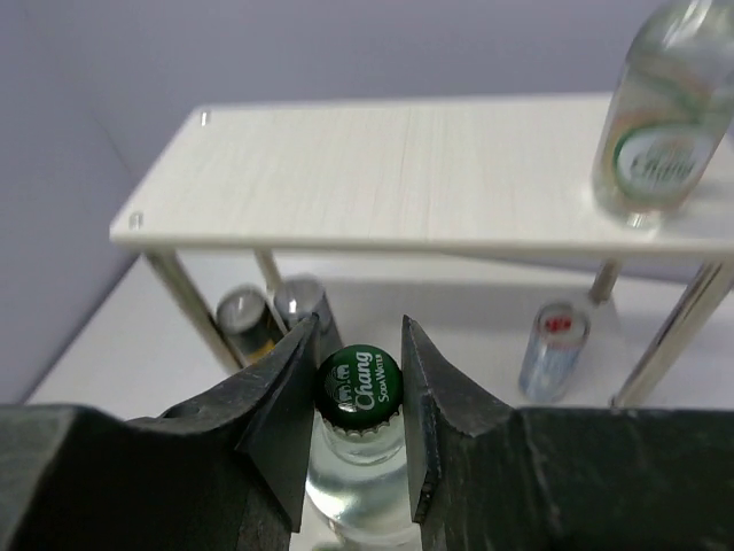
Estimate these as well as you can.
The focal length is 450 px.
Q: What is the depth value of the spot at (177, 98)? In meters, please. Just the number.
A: 0.671
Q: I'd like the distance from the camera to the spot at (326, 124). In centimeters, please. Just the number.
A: 43.7
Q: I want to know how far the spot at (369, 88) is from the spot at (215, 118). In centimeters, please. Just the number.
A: 21.1
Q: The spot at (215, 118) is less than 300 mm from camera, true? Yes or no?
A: no
